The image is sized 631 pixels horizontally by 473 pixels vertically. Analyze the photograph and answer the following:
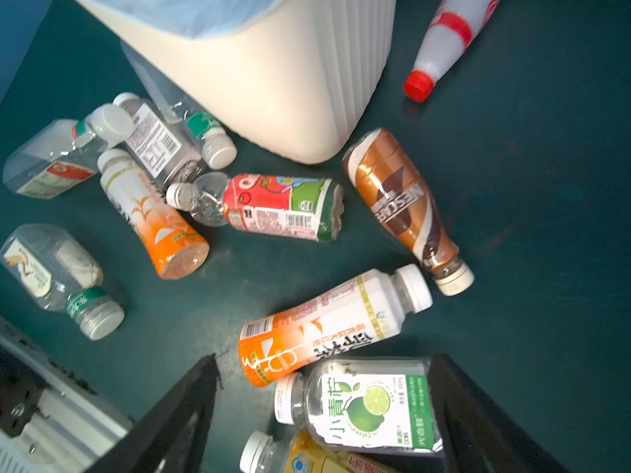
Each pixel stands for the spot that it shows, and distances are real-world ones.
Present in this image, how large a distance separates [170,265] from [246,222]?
99mm

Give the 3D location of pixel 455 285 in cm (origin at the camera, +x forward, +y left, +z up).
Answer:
(24.9, -13.0, -4.2)

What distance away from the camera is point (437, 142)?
0.974 feet

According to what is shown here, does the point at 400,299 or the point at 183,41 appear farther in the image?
the point at 400,299

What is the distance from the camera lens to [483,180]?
0.922ft

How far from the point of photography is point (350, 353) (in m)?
0.291

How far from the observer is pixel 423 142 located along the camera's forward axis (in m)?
0.301

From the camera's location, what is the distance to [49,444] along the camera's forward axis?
36.0 centimetres

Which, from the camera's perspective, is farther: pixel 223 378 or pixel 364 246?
pixel 223 378

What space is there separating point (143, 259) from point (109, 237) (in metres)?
0.071

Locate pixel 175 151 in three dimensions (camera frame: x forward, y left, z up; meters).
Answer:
(0.326, 0.174, 0.100)

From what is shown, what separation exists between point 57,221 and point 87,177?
0.104 metres

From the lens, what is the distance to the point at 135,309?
1.185 feet

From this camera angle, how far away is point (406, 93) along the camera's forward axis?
0.311m

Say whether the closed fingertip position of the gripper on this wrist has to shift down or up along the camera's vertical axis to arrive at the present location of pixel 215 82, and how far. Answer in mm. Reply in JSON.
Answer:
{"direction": "up", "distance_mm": 146}

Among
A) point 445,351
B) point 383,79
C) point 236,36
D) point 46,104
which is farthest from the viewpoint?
point 46,104

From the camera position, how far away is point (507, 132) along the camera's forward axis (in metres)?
0.281

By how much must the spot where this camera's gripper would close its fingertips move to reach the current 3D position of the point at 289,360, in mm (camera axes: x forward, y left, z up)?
(160, 24, -64)

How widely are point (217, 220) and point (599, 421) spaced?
1.318 ft

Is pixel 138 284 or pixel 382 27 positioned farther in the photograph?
pixel 138 284

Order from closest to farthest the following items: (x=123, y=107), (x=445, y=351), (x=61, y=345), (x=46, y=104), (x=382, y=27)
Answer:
(x=382, y=27) → (x=445, y=351) → (x=123, y=107) → (x=61, y=345) → (x=46, y=104)

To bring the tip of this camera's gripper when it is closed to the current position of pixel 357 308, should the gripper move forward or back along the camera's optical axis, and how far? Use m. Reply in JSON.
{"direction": "forward", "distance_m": 0.145}

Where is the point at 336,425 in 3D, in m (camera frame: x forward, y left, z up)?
(0.248, -0.020, -0.157)

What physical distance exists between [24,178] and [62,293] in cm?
16.1

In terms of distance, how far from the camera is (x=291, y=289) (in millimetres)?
316

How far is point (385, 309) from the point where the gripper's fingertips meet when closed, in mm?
154

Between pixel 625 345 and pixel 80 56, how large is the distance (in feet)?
2.693
